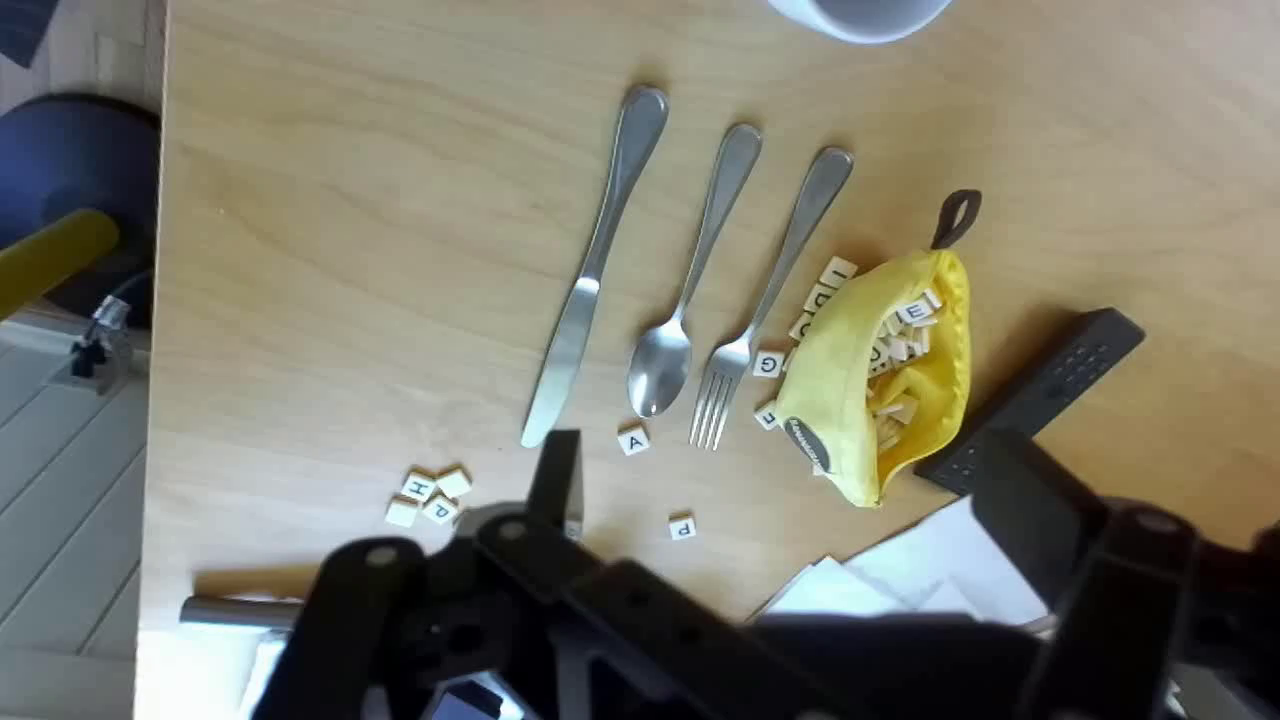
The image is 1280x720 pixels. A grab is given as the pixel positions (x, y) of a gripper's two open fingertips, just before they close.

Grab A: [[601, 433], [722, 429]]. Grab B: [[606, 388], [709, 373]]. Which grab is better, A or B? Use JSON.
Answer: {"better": "B", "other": "misses"}

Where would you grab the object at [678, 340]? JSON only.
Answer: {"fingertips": [[604, 380], [710, 363]]}

